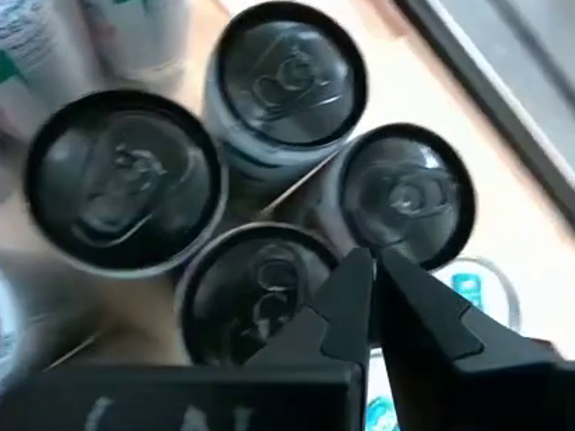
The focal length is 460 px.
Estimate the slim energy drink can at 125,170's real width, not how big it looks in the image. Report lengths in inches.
2.2 inches.
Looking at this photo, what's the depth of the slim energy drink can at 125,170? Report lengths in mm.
132 millimetres.
